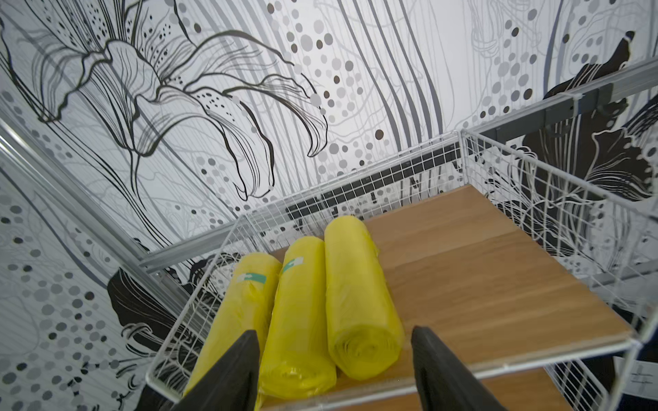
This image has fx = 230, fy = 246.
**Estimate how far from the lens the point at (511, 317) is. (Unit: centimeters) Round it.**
The z-distance from the camera to the point at (511, 317) is 16 centimeters.

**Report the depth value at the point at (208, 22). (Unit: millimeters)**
From the lens, the point at (208, 22) is about 309 millimeters away.

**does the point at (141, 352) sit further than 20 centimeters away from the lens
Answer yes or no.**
Yes

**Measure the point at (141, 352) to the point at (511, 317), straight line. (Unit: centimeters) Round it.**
The point at (141, 352) and the point at (511, 317) sit about 62 centimeters from each other.

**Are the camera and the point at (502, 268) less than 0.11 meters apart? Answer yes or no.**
No

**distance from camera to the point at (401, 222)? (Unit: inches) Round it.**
From where the picture was taken, the point at (401, 222) is about 11 inches away.

